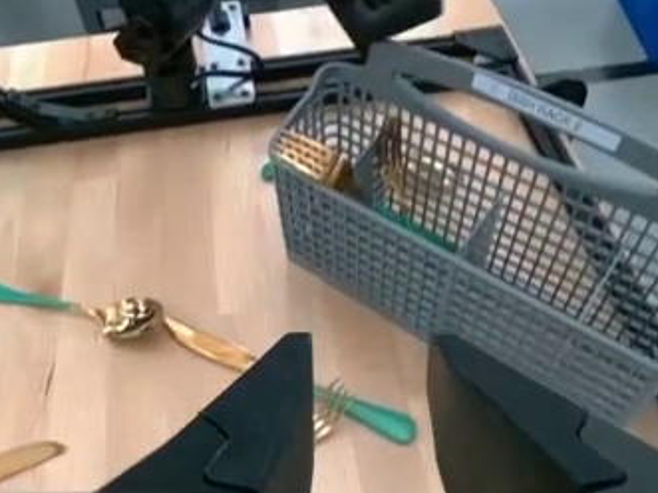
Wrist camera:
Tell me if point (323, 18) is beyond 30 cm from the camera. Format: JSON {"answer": true}
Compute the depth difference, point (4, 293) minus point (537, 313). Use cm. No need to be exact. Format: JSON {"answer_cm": 17}
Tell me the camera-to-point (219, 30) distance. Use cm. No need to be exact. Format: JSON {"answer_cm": 78}
